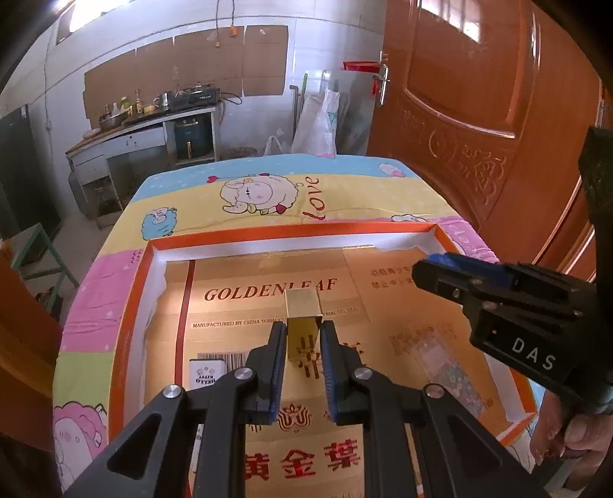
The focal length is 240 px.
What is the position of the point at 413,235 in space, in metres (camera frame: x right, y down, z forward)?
(0.118, -0.035, 0.234)

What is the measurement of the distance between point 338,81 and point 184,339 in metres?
2.151

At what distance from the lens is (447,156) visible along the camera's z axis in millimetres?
542

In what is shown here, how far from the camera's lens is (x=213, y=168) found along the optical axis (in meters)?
0.366

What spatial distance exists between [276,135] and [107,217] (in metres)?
1.474

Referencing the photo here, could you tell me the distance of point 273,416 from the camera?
0.068m

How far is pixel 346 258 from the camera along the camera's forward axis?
8.83 inches

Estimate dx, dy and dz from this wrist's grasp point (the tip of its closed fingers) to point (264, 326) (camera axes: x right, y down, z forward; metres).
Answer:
(-0.029, 0.009, 0.039)

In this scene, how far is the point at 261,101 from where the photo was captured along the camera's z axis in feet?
4.920

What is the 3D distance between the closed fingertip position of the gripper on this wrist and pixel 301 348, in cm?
1.7

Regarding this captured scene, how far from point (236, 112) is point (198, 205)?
171.9cm

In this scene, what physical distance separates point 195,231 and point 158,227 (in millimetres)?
57

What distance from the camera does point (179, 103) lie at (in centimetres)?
103.3

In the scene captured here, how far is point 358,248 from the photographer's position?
23.5 cm

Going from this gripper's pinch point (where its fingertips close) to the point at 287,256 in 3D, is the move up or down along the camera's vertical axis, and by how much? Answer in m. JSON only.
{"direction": "up", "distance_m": 0.046}

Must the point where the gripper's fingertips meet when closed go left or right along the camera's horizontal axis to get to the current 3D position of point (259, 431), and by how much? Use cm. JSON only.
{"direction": "left", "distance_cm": 2.8}

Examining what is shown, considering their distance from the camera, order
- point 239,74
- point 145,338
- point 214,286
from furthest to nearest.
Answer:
point 239,74, point 214,286, point 145,338

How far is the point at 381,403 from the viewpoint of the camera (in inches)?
2.48

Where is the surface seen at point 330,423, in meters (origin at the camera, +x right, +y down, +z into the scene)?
(0.017, 0.099, 0.125)

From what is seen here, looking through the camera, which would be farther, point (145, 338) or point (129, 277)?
point (129, 277)

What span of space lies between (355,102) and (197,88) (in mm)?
1039

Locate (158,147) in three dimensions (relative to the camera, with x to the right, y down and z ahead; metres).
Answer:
(-1.028, -0.848, 1.260)

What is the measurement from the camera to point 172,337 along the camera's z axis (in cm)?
15.4

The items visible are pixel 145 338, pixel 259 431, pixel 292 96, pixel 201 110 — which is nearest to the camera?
pixel 259 431

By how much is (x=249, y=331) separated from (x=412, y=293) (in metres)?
0.144

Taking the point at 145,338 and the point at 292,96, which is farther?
the point at 292,96

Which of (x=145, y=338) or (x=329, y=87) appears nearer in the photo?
(x=145, y=338)
